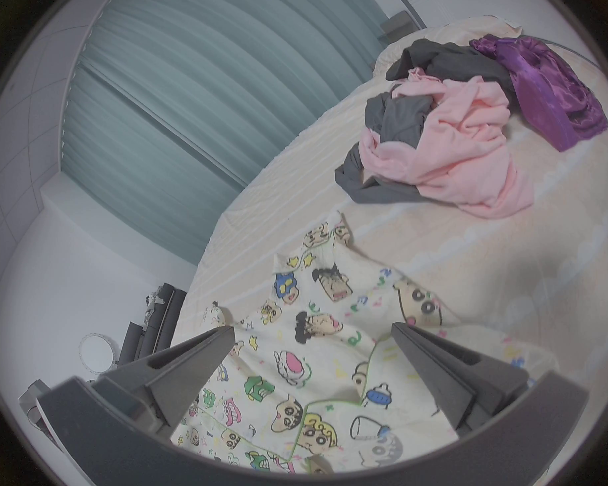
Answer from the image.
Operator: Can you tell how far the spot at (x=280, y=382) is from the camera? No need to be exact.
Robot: around 16 centimeters
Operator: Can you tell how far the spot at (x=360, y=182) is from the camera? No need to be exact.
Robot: around 24 centimeters
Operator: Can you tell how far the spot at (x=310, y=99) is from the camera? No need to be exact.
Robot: around 96 centimeters
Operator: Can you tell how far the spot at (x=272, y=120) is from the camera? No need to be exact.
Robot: around 106 centimeters
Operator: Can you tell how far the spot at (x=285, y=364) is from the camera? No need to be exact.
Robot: around 17 centimeters
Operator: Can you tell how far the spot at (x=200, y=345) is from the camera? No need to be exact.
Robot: around 6 centimeters
